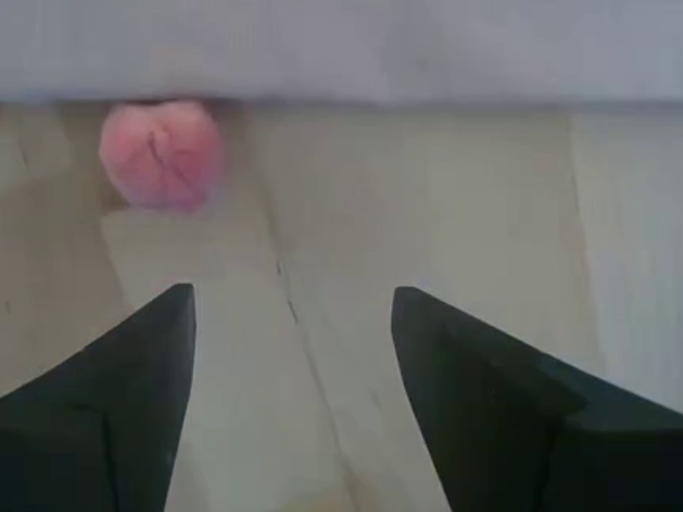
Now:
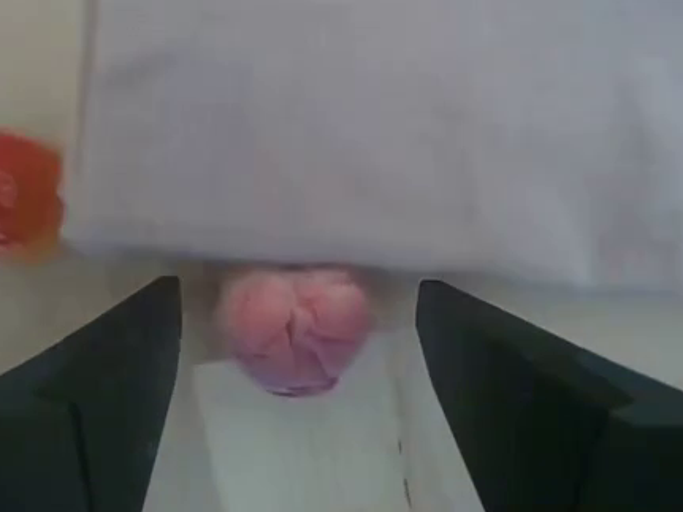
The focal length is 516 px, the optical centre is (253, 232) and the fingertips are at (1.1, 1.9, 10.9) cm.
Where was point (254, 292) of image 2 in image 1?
[123, 124]
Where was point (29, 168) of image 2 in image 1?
out of view
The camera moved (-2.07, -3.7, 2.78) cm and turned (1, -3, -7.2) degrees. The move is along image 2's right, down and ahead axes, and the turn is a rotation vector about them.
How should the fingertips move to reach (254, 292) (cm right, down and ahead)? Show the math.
In image 1: (123, 124)
Lens distortion: small
With the camera's turn undone = (123, 124) rotated by (-1, 3, 7.2) degrees = (165, 121)
Parallax in y = 121 - 292 = -171 px
Pixels from centre = 121 - 232 = -111 px
Depth = (focal length * move down - pixels from centre * move ahead) / parallax = (516 * (-3.7) - (-111) * 2.78) / (-171) = (-1909.2 - (-308.58)) / (-171) = -1600.62 / (-171) = 9.4 cm
Right of the camera = (x - centre x) * depth / focal length = (254 - 253) * 9.4 / 516 = 0.0 cm
Down from the camera = (y - centre y) * depth / focal length = (292 - 232) * 9.4 / 516 = 1.1 cm
From the fingertips = (right, down, depth) - fingertips = (0.0, 1.1, 9.4) - (1.1, 1.9, 10.9) = (-1.1, -0.8, -1.5) cm
If I closed now, would that point be between the fingertips? maybe
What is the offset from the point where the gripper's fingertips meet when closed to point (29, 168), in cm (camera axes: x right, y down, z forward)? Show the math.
In image 1: out of view, so can't triangulate
Depth ~ 9.4 cm
Right of the camera = (x - centre x) * depth / focal length = (29 - 253) * 9.4 / 516 = -4.1 cm
Down from the camera = (y - centre y) * depth / focal length = (168 - 232) * 9.4 / 516 = -1.2 cm
From the fingertips = (right, down, depth) - fingertips = (-4.1, -1.2, 9.4) - (1.1, 1.9, 10.9) = (-5.2, -3.1, -1.5) cm
If I closed now, would that point be between the fingertips? no
